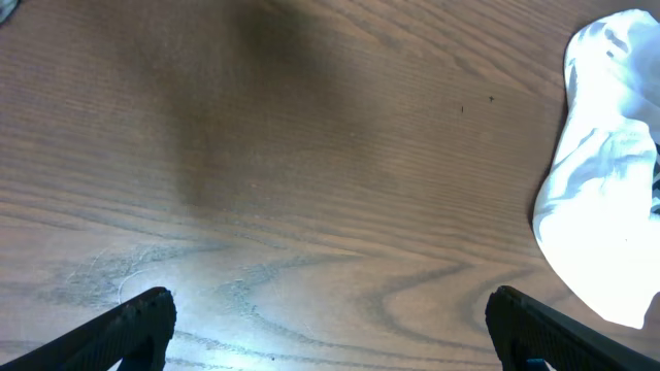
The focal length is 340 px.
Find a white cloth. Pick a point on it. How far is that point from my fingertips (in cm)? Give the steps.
Where the fingertips would meet: at (329, 304), depth ~ 9.5 cm
White cloth: at (596, 220), depth ~ 35.9 cm
Ahead = object depth - fingertip depth = 35.9 - 9.5 = 26.4 cm
Right of the fingertips ~ 28.7 cm
Down from the fingertips ~ 0.3 cm
Total distance = sqrt(ahead**2 + right**2 + down**2) = sqrt(26.4**2 + 28.7**2 + 0.3**2) = 39.0 cm
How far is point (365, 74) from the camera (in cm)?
28.1
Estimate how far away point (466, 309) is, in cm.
31.2
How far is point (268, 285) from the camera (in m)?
0.252
